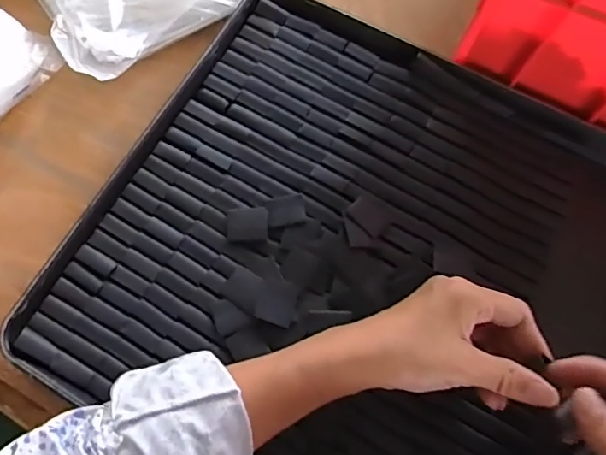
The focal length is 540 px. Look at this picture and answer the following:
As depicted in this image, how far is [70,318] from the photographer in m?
0.39

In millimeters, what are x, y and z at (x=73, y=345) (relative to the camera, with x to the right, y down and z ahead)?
(-168, 86, 381)

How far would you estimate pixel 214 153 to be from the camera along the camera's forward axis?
438 mm

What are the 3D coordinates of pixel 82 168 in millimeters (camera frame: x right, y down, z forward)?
(-187, -50, 434)

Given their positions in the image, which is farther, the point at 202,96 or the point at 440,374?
the point at 202,96

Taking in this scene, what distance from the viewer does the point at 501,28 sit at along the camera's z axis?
0.43 meters

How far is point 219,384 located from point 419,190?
227 millimetres

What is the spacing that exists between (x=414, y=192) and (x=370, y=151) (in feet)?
0.16

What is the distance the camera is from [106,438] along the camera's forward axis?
30.4 centimetres

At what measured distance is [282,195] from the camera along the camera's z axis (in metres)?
0.43

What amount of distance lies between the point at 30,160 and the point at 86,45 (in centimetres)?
11.2

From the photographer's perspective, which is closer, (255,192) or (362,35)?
(255,192)

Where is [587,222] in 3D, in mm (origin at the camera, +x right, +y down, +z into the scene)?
(236, -6, 490)

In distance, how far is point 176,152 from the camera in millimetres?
434

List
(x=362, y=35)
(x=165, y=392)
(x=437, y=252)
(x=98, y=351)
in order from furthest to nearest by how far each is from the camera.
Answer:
(x=362, y=35), (x=437, y=252), (x=98, y=351), (x=165, y=392)

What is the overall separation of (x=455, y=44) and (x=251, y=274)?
0.28 m

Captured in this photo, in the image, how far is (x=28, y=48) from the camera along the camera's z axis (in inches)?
17.96

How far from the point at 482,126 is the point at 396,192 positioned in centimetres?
9.1

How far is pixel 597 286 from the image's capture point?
465mm

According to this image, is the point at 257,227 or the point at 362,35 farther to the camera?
the point at 362,35

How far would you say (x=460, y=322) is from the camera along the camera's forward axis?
346mm

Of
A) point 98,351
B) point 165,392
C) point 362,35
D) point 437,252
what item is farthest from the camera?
point 362,35

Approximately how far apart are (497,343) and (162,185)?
0.874 ft
